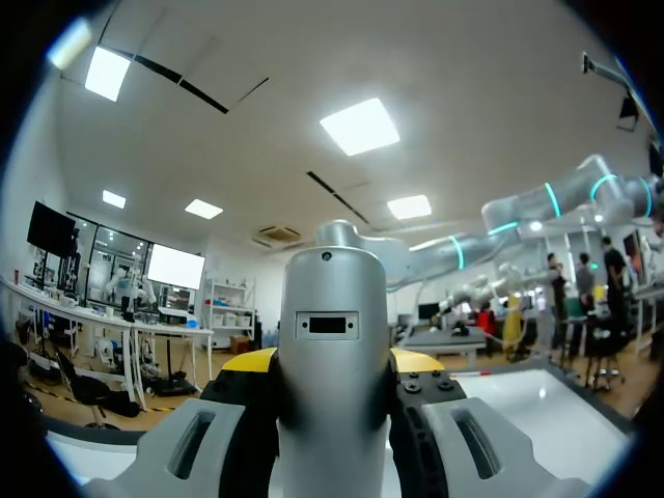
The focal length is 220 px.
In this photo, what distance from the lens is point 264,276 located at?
5.344m

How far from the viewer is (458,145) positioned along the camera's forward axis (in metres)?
1.957

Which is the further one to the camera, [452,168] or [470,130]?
[452,168]

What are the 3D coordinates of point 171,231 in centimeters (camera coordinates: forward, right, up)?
(411.3, -392.7, 59.5)

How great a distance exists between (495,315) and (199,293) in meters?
5.999

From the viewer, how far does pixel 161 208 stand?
305.0cm

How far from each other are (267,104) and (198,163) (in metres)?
1.307

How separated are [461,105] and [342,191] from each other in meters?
1.980

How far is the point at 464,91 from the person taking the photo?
126.3 cm

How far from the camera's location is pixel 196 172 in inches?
92.93

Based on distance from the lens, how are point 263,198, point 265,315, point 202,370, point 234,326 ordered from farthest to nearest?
point 265,315
point 234,326
point 263,198
point 202,370

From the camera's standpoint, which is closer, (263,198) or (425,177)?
(425,177)

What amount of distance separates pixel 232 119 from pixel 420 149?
200.4cm

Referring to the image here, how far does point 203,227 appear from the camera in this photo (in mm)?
4004

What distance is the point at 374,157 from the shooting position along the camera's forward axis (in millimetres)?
2312

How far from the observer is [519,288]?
1217 mm

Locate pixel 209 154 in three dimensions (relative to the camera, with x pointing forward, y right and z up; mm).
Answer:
(2067, -1514, 1215)
